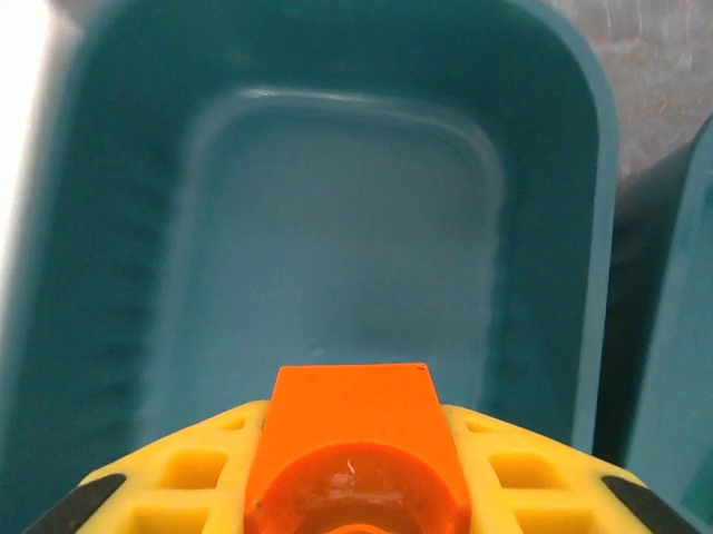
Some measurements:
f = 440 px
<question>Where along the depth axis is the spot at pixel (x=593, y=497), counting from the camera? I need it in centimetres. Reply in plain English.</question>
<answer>I'd estimate 5.6 cm.</answer>
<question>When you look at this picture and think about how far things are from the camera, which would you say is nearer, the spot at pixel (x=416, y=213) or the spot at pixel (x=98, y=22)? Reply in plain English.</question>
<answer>Closer: the spot at pixel (x=98, y=22)</answer>
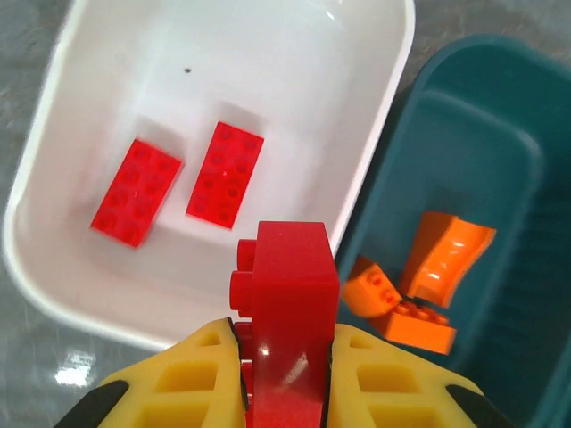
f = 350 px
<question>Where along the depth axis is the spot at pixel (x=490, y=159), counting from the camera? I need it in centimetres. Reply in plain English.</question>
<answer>I'd estimate 26.9 cm.</answer>
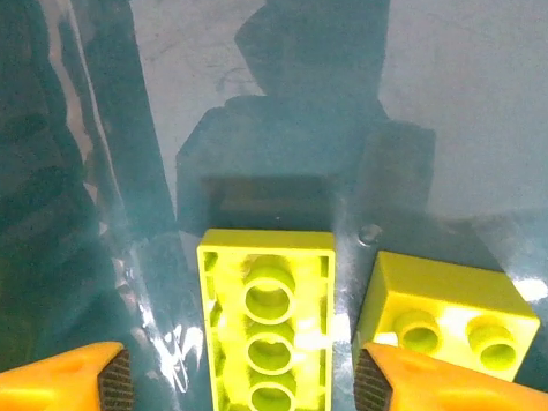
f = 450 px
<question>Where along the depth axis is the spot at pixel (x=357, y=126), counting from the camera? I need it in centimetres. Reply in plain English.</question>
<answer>I'd estimate 10.4 cm.</answer>
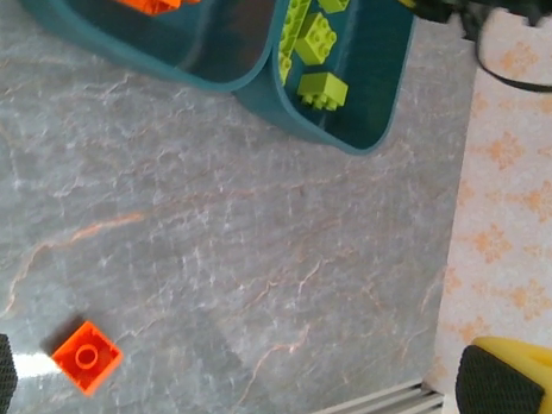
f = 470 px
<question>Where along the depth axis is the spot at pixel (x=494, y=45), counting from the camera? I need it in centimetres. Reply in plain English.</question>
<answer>I'd estimate 74.2 cm.</answer>
